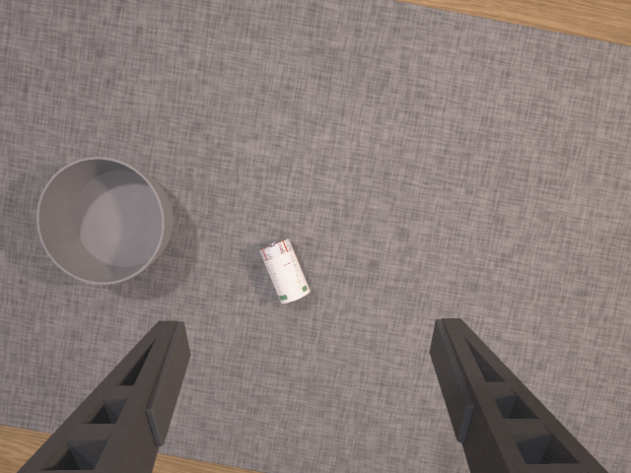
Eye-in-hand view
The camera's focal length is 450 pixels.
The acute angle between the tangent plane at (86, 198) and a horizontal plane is 0 deg.
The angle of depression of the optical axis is 85 deg.
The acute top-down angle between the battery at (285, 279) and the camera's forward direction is 25 deg.
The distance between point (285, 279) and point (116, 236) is 0.19 m.
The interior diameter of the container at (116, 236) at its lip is 0.12 m.
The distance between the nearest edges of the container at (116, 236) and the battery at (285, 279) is 0.09 m.
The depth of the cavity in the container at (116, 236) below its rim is 0.05 m.
